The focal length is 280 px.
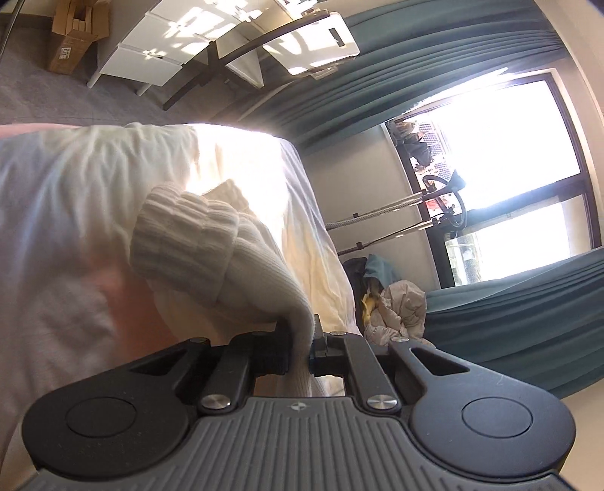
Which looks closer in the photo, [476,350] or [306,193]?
[306,193]

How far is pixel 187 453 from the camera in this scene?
4.2cm

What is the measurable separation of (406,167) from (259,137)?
1.376 metres

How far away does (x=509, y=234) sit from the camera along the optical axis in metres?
1.502

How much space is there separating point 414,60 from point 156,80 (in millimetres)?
1429

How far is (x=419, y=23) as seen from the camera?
3.955ft

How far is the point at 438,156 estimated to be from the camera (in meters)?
1.665

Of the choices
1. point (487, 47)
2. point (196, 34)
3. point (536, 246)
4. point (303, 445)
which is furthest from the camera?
point (536, 246)

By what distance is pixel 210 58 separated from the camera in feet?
3.290

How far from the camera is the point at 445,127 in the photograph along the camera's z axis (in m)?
1.596

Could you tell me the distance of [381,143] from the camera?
1.618 metres

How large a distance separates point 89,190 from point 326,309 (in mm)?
484

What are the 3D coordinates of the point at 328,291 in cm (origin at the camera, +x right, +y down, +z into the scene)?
(6.5, 8.2, 59.2)

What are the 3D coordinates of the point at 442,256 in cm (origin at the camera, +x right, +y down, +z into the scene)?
(93.8, 2.7, 166.7)

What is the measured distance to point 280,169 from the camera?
1.816ft

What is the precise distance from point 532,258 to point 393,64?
156.9 centimetres

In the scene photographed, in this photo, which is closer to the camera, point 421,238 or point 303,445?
point 303,445
